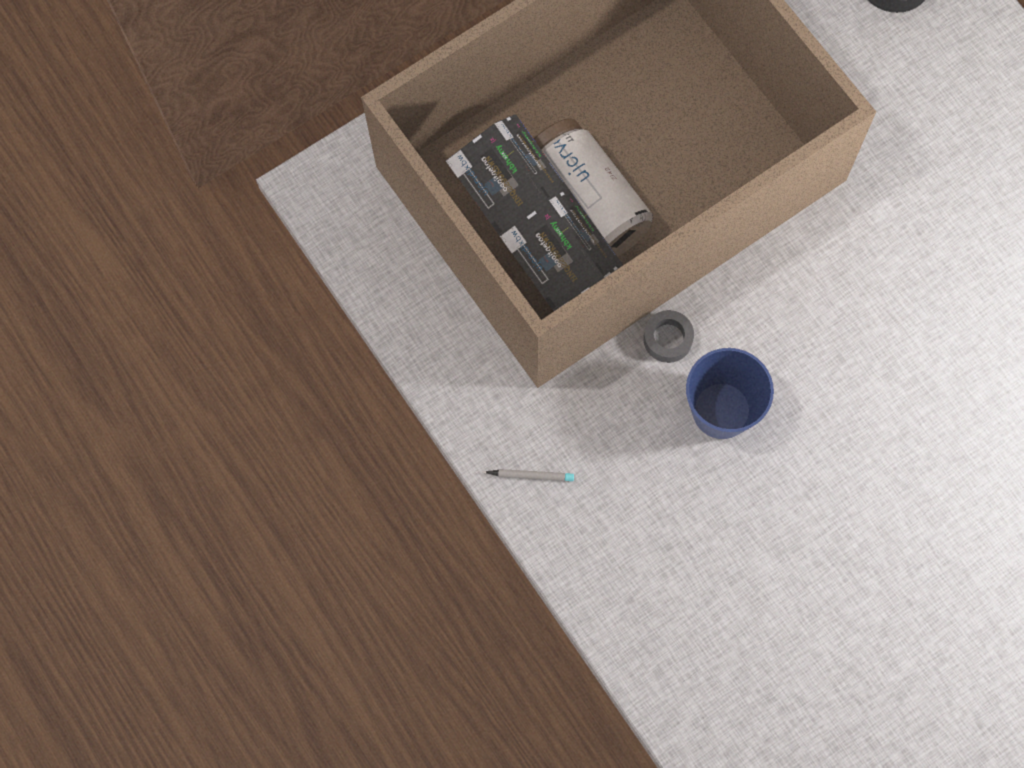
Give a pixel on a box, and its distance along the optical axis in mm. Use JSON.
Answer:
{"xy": [534, 211], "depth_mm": 1701}

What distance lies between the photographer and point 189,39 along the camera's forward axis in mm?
2252

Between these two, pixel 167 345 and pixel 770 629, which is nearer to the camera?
pixel 770 629

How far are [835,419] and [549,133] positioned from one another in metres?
0.413

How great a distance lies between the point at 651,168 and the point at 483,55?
0.740 feet

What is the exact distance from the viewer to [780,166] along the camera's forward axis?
167.7 cm

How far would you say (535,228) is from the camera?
170.6cm

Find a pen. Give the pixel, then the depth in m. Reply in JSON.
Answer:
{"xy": [531, 474], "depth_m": 1.761}

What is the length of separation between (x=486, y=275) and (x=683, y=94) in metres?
0.360

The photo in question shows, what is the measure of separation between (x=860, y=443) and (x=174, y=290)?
3.890 feet

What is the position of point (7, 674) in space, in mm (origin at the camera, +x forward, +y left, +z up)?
(2420, 698, -402)

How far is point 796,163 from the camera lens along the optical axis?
167.8cm

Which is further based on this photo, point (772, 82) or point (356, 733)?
point (356, 733)

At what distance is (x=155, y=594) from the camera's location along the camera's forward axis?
2.449m

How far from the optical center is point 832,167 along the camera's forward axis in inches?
69.73

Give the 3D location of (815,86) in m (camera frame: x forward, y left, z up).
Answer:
(1.752, -0.304, 0.298)

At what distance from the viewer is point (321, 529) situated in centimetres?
247.2

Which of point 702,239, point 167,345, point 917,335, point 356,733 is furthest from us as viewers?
point 167,345

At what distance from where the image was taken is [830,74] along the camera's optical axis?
1.704 m
